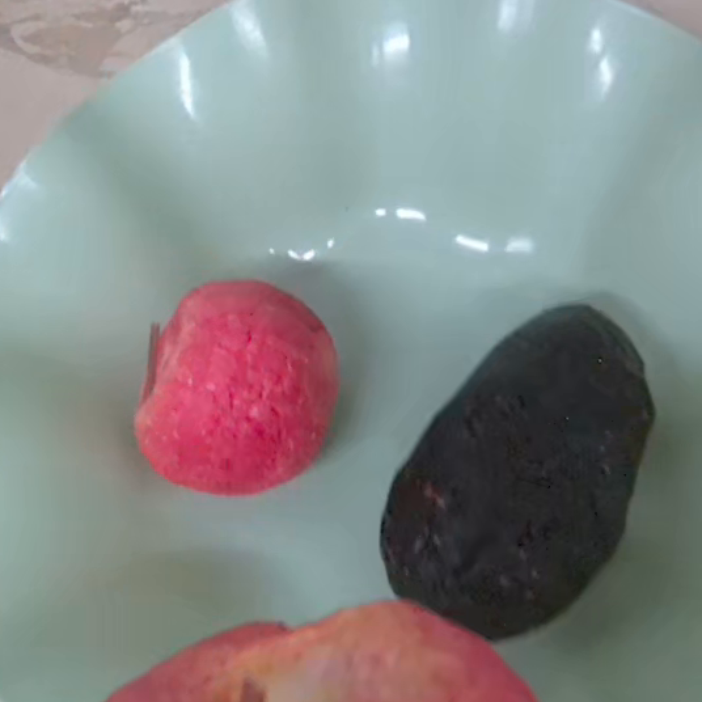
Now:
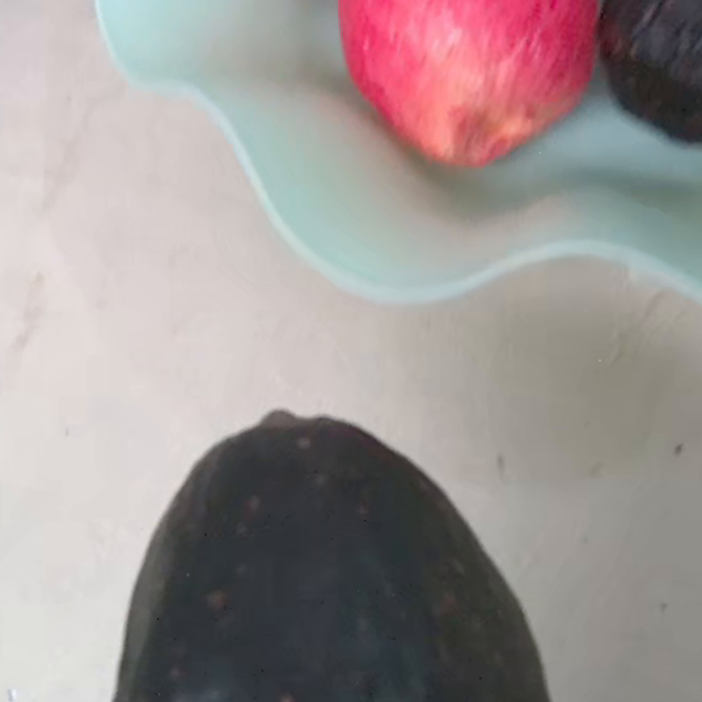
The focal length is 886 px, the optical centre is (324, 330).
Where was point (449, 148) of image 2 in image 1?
hidden
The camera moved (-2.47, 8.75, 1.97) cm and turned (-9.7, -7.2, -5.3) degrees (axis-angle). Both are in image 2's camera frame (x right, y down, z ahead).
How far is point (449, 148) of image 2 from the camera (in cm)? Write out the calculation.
Match in image 1: hidden, so can't triangulate
Estimated depth ≈ 20.0 cm
